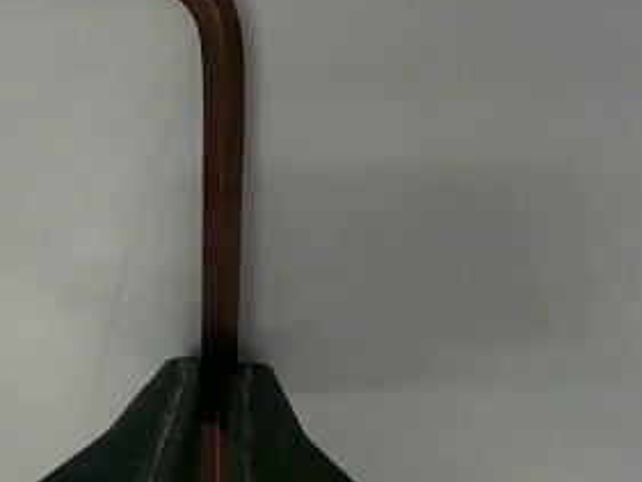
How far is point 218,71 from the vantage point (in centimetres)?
12.8

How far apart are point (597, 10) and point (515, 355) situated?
0.055 meters

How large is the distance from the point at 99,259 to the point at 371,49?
5.3 centimetres

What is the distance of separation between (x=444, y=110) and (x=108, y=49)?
49 mm

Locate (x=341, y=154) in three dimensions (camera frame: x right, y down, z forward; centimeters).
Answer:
(0.3, -1.3, 13.3)

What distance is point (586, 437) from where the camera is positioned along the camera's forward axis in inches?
6.04

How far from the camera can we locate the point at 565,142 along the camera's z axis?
0.433ft

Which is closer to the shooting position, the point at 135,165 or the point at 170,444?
the point at 170,444

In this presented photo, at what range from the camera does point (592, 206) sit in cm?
13.6

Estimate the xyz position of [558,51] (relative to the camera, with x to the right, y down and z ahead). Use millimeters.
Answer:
(32, -26, 127)

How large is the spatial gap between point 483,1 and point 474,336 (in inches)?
2.07

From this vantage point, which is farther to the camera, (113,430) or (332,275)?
(332,275)

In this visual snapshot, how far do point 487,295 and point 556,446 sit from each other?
3.2cm

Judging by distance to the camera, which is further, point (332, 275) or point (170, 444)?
point (332, 275)

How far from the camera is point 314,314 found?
14.4cm

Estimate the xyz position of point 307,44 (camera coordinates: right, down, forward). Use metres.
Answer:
(-0.002, -0.027, 0.126)

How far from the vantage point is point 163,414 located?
116 mm

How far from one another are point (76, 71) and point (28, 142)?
0.54 inches

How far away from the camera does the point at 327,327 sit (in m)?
0.145

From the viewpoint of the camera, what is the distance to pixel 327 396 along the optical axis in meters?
0.151

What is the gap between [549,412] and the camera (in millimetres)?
151
